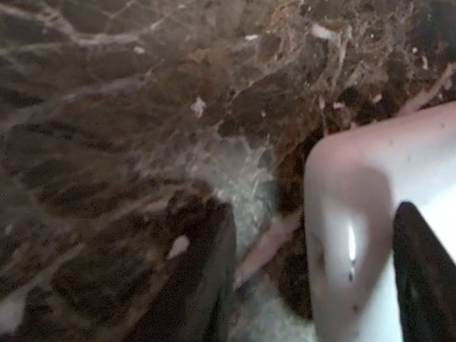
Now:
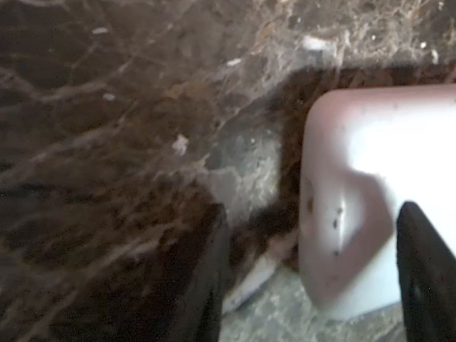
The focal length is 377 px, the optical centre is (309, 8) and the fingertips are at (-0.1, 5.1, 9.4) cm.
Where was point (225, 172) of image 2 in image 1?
[236, 141]
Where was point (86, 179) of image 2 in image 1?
[108, 126]
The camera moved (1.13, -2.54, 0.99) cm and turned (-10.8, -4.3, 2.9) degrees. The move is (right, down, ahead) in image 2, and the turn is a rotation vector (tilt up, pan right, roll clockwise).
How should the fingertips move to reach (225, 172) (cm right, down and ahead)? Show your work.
Same point in image 1: (236, 141)
Lens distortion: small
Corrected for the turn = (236, 141) rotated by (10.8, 4.3, -2.9) degrees = (272, 67)
Parallax in y = 67 − 172 = -105 px
Pixels from centre = 67 − 8 = 59 px
Depth = (focal length × move down − pixels from centre × move ahead) / parallax = (377 × (-2.54) − 59 × 0.99) / (-105) = (-957.58 − 58.41) / (-105) = -1015.99 / (-105) = 9.7 cm
Right of the camera ≈ -2.2 cm
Down from the camera ≈ 4.0 cm
From the fingertips = (right, down, depth) − fingertips = (-2.2, 4.0, 9.7) − (-0.1, 5.1, 9.4) = (-2.1, -1.1, 0.3) cm
Would the fingertips close on that exact spot? maybe
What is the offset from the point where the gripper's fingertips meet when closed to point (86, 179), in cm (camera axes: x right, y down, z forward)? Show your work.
Same point in image 1: (108, 126)
Lens distortion: small
Corrected for the turn = (108, 126) rotated by (10.8, 4.3, -2.9) degrees = (154, 57)
Parallax in y = 57 − 179 = -122 px
Pixels from centre = 57 − 8 = 49 px
Depth = (focal length × move down − pixels from centre × move ahead) / parallax = (377 × (-2.54) − 49 × 0.99) / (-122) = (-957.58 − 48.51) / (-122) = -1006.09 / (-122) = 8.2 cm
Right of the camera ≈ -4.9 cm
Down from the camera ≈ 3.5 cm
From the fingertips = (right, down, depth) − fingertips = (-4.9, 3.5, 8.2) − (-0.1, 5.1, 9.4) = (-4.8, -1.6, -1.2) cm
Would the fingertips close on that exact spot? no
